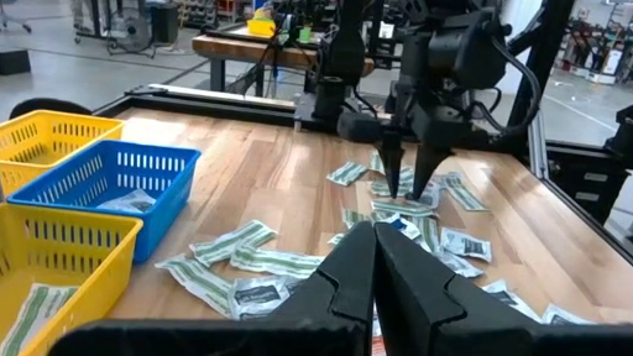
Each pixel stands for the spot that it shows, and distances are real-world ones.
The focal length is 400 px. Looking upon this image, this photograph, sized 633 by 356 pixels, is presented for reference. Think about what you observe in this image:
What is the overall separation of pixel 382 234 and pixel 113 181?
44.4 centimetres

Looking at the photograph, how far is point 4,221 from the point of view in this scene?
12.55 inches

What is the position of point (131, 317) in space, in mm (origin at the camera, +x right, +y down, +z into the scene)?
(-137, 104, 304)

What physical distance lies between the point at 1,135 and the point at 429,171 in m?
0.502

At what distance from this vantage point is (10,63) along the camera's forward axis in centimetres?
357.5

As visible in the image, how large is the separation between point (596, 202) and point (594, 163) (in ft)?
0.272

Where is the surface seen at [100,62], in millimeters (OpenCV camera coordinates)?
(-2175, -1169, 4132)

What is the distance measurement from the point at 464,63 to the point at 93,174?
40.4cm

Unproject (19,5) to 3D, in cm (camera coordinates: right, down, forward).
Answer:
(-367.6, -213.8, 510.2)

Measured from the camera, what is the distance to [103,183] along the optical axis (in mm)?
454

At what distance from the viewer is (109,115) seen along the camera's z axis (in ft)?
2.235

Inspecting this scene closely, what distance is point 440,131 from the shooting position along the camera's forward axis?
0.436 metres

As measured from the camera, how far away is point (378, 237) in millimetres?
94

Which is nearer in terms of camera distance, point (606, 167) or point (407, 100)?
point (407, 100)

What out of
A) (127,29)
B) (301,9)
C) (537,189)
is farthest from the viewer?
(127,29)

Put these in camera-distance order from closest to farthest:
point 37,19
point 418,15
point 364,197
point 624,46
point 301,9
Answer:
1. point 418,15
2. point 364,197
3. point 301,9
4. point 624,46
5. point 37,19

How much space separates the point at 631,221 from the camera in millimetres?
2402

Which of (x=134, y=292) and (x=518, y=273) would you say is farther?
(x=518, y=273)

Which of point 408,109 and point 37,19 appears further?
point 37,19

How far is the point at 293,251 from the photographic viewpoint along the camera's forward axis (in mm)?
402

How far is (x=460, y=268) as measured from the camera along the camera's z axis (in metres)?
0.396

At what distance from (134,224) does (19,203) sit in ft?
0.299

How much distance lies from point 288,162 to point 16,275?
351 millimetres
